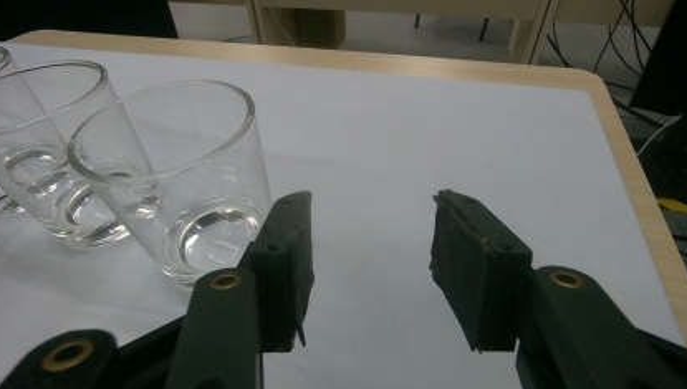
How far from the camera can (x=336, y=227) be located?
0.214 meters

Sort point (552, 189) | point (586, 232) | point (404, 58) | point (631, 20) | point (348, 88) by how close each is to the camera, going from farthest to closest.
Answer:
point (631, 20), point (404, 58), point (348, 88), point (552, 189), point (586, 232)

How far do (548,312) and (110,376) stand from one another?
2.81 inches

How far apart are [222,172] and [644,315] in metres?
0.199

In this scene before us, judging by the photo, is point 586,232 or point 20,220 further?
point 20,220

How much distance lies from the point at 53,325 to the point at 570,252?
0.884 ft

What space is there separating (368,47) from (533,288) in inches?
84.46

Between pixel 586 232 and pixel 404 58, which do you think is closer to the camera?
pixel 586 232

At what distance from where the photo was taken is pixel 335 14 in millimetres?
1914

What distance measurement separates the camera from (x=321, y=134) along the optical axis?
0.283 metres

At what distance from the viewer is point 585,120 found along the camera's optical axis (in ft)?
0.930

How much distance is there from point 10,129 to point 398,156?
212 millimetres

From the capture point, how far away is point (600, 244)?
0.646 feet

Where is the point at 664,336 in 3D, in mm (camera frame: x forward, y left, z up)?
(160, -143, -63)

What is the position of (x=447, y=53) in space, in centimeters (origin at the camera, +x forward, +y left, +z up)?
(193.1, -55.9, 75.5)

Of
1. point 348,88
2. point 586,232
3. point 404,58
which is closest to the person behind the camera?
point 586,232

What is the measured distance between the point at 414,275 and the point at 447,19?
2.480 meters

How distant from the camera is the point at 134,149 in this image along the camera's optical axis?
17.2cm

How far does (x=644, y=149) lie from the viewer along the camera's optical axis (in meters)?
1.167

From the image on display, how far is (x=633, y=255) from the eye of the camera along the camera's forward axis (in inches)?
7.51

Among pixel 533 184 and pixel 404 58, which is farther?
pixel 404 58

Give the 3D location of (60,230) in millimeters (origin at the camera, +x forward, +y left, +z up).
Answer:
(201, 161, -21)

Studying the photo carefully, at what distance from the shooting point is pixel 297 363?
158 millimetres
